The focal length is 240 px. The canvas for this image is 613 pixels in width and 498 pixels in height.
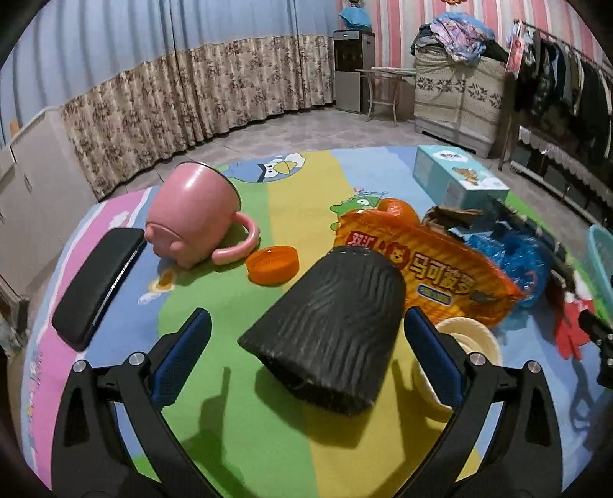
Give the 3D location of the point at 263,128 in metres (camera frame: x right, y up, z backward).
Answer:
(-0.418, 1.129, -2.108)

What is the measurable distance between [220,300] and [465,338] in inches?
7.06

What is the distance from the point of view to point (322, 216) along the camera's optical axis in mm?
230

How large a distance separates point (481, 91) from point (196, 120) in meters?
2.446

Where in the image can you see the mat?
[268, 452]

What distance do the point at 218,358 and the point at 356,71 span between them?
2820 millimetres

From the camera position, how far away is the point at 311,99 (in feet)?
8.000

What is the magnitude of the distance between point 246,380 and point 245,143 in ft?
6.596

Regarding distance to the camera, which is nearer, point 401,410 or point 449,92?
point 401,410

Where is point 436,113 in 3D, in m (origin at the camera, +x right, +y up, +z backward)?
(1.124, 1.123, -1.584)

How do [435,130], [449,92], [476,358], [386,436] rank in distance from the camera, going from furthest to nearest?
[435,130], [449,92], [386,436], [476,358]

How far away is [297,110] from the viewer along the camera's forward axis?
2.556 meters

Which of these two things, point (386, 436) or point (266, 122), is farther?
point (266, 122)

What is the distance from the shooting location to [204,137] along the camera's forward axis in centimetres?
198.4

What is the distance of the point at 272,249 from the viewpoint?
0.630ft

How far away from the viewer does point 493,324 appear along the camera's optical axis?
119 mm

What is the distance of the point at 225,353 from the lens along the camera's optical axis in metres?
0.138

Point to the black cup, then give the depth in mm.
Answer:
(330,330), 84 mm

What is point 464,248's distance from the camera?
0.462 feet
